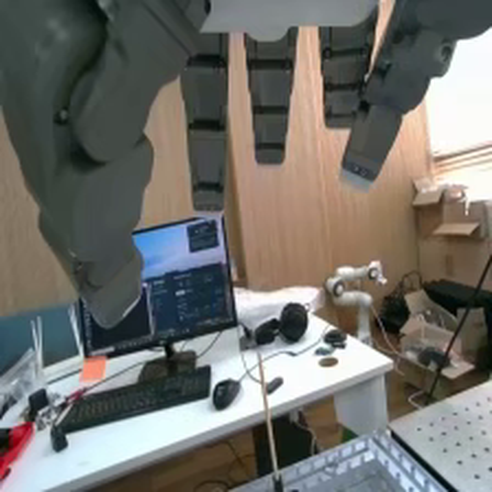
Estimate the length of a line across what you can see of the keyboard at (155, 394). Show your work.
Physical size ≈ 43.9 cm
Opposite edges: (65, 417), (210, 381)
Apparent size = √((210 - 65)² + (417 - 381)²) = 149 px
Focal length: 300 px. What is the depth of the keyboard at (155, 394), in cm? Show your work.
Distance = focal length × physical size / apparent size = 300 × 43.9 / 149 = 88.4 cm
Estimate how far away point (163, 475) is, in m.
1.704
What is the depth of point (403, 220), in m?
3.297
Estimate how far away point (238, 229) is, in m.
2.832
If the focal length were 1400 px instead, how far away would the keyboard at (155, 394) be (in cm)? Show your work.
Distance = focal length × physical size / apparent size = 1400 × 43.9 / 149 = 412.5 cm
